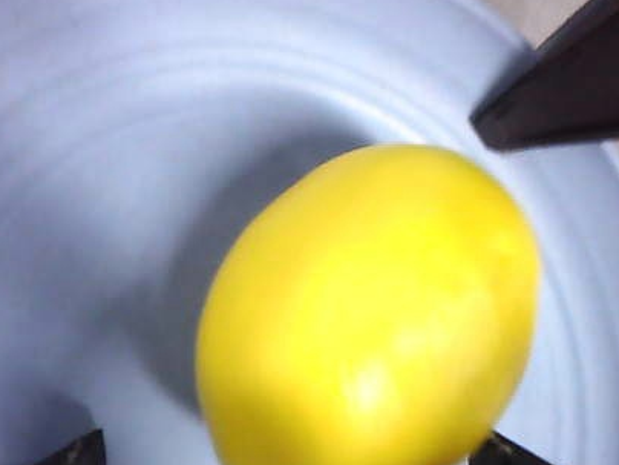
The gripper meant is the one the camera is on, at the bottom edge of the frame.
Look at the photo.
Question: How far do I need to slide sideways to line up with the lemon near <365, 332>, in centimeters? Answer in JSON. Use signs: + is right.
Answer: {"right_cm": 1.1}

